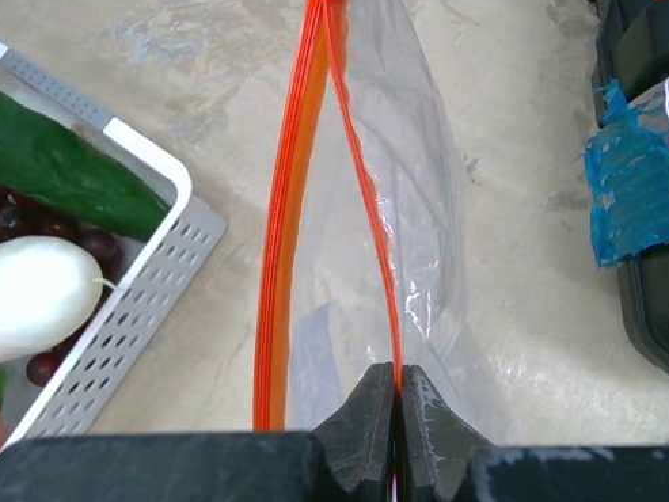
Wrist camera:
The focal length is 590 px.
Does the surface at x=193, y=167 appear deeper in the image than the surface at x=635, y=319?
Answer: Yep
What is the distance between the camera and the surface at x=626, y=418? Answer in a sentence.
Answer: Along the camera's viewing axis, the surface at x=626, y=418 is 33.5 cm out.
Tell me how far into the scene the surface at x=231, y=101 sits, measured from the camera. Answer in a sentence.
Answer: Looking through the camera, the surface at x=231, y=101 is about 41.7 cm away.
